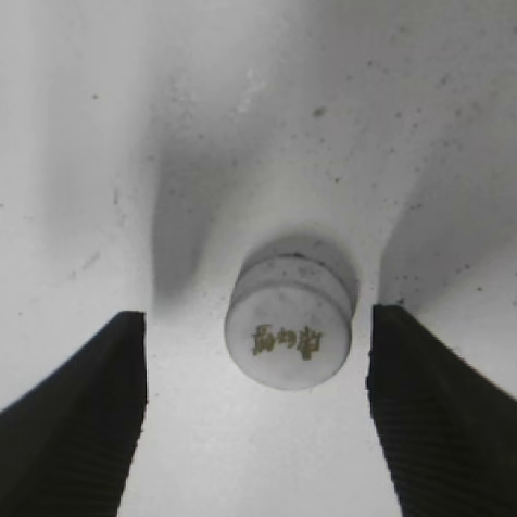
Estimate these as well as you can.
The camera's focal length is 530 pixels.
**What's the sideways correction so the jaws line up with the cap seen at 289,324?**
right: 0.6cm

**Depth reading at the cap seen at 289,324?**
11.2cm

